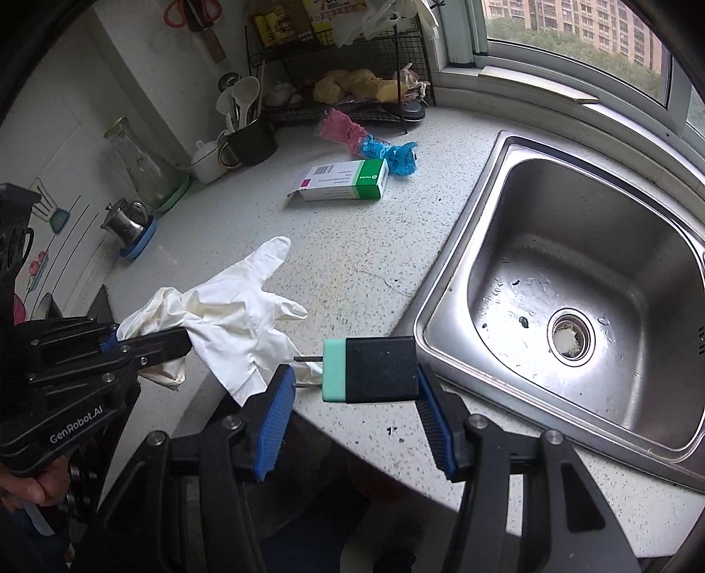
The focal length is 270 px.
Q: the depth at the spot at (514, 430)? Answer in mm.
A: 172 millimetres
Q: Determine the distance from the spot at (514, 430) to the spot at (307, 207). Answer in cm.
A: 35.2 centimetres
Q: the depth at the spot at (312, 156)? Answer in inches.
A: 16.5 inches
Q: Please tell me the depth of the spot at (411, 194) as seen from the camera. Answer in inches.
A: 12.3 inches
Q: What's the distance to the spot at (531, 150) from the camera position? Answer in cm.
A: 31.4 centimetres
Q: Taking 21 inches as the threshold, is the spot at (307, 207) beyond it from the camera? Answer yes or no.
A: no
